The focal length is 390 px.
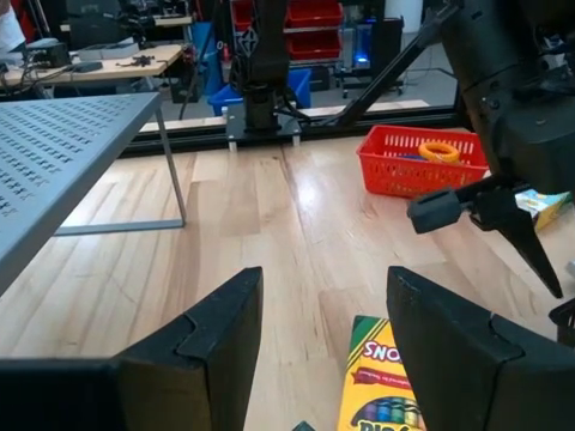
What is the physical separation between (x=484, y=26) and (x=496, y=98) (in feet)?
0.147

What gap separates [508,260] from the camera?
37.7 cm

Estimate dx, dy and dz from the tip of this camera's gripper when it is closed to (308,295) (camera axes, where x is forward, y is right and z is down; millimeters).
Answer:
(246, 8, 53)

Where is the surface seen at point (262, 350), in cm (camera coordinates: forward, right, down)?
(30.5, -1.9, 10.6)

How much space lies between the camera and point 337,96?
354.9 centimetres

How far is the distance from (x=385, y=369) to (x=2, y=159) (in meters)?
0.287

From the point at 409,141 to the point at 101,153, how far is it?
420mm

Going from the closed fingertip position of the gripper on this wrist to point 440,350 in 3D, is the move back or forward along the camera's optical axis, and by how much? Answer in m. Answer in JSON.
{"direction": "back", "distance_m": 0.034}

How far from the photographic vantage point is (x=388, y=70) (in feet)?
2.107

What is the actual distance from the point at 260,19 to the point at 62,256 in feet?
1.299

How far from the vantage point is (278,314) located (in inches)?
13.25

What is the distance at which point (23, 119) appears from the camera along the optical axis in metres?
0.337

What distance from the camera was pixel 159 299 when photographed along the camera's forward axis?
36.1cm

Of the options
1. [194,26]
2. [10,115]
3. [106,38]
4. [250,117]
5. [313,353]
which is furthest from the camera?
[194,26]

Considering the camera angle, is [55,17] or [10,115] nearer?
[10,115]

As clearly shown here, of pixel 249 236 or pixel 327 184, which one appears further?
pixel 327 184

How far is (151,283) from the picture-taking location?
1.255ft

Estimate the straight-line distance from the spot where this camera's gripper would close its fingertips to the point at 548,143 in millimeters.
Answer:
157

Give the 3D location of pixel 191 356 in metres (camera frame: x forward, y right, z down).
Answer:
(0.060, -0.015, 0.022)

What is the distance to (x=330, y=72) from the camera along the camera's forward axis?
12.027 ft

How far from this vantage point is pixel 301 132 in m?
0.664

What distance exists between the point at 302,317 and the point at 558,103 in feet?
0.773

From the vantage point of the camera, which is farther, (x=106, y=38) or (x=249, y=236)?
(x=106, y=38)

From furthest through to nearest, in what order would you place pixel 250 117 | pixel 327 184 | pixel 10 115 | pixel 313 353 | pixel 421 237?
pixel 250 117 → pixel 327 184 → pixel 421 237 → pixel 10 115 → pixel 313 353

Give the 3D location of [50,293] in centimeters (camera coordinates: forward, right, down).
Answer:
(37.9, -23.2, 7.7)

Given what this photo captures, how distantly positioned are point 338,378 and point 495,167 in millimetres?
183

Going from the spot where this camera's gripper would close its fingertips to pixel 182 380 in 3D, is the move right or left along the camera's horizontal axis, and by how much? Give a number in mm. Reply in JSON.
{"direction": "left", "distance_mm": 25}
